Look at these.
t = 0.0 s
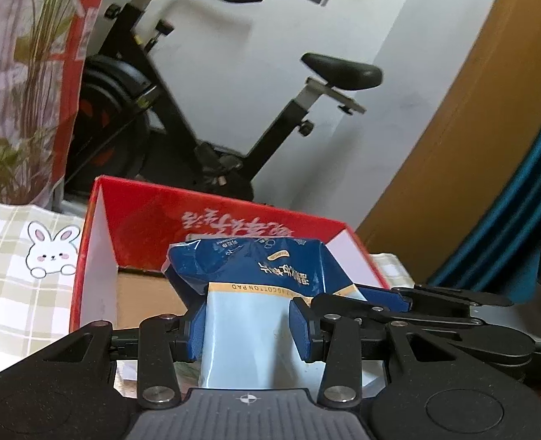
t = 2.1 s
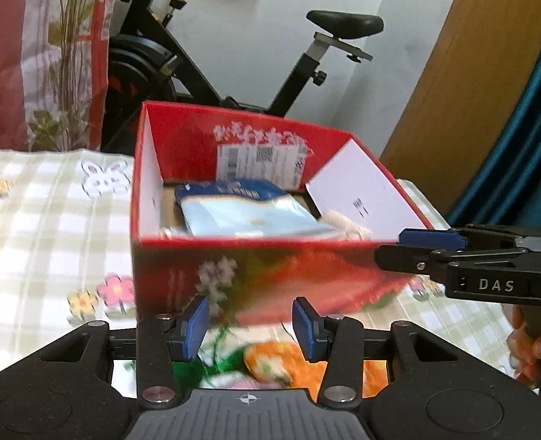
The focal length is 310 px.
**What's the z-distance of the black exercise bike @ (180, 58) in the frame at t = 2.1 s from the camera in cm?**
88.7

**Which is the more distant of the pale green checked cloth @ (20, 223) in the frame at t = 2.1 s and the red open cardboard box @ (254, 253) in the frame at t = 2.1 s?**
pale green checked cloth

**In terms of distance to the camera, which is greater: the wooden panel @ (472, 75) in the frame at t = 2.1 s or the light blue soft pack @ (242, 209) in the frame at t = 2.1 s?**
wooden panel

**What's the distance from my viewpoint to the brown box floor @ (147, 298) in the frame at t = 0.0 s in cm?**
31.7

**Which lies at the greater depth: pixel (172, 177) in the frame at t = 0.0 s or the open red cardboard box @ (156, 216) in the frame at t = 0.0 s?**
pixel (172, 177) in the frame at t = 0.0 s

